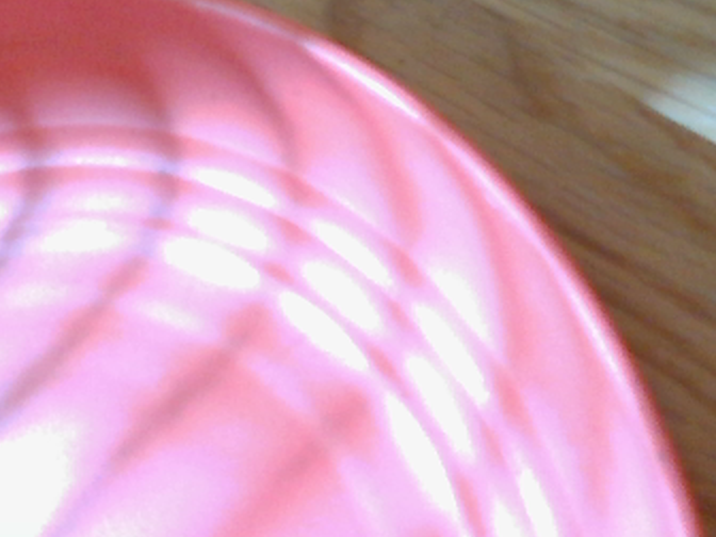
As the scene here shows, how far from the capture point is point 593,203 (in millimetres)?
208

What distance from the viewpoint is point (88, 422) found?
0.220 meters

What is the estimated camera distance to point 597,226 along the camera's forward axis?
20.7 cm

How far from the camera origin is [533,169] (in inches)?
8.35

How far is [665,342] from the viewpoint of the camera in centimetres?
20.1

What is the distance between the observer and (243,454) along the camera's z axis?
210 mm

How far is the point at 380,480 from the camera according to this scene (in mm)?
202

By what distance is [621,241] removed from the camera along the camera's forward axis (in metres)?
0.206

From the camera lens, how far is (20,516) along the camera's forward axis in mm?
221
